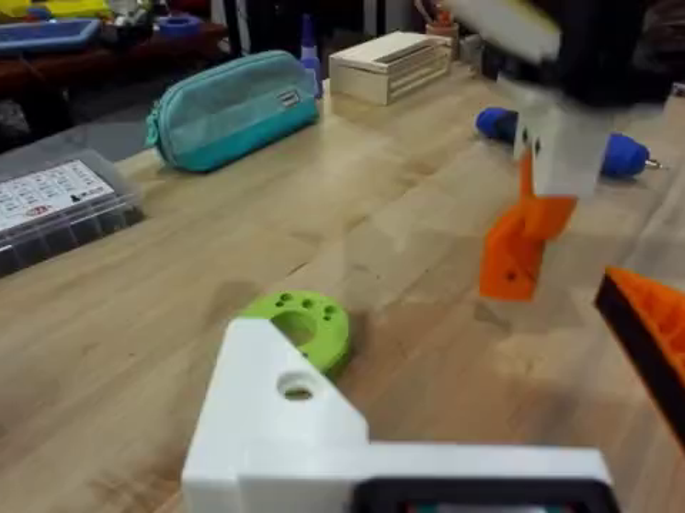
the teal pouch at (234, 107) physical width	10.5 cm
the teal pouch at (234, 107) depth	63.0 cm
